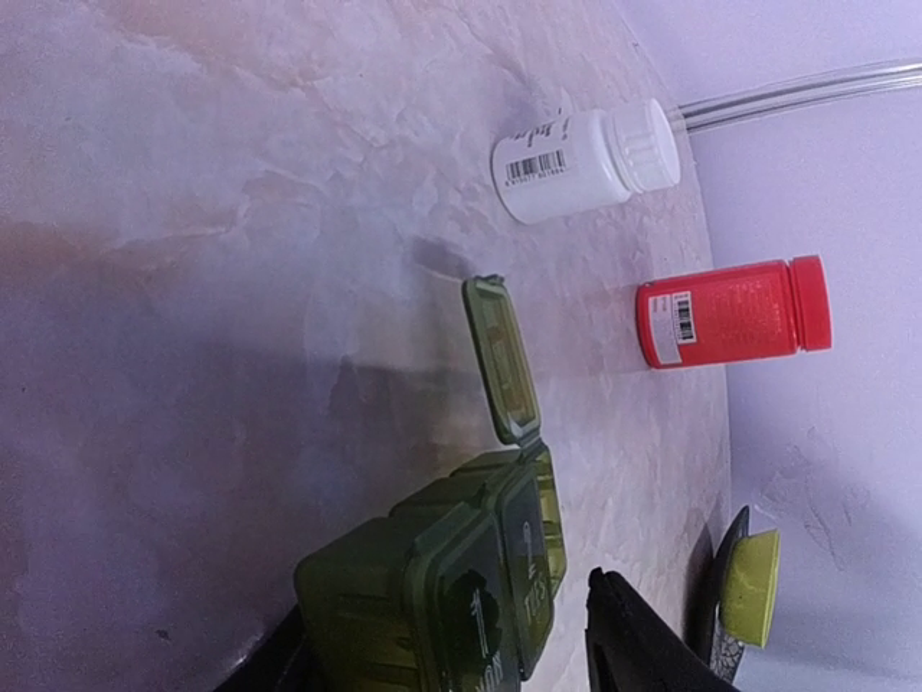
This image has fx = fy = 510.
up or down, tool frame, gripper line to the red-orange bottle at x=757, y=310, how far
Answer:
up by 0.003 m
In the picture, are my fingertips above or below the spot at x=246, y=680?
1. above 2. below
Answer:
1
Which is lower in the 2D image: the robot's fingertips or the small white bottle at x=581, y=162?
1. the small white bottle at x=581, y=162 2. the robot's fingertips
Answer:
2
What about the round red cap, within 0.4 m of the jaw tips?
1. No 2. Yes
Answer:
2
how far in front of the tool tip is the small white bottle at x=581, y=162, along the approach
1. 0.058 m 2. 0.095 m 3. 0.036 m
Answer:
2
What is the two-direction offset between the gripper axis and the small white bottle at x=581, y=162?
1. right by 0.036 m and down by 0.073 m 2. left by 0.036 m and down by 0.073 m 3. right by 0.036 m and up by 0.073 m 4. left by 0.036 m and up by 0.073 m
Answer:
3
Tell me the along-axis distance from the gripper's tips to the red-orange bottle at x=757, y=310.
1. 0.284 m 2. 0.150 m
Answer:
2
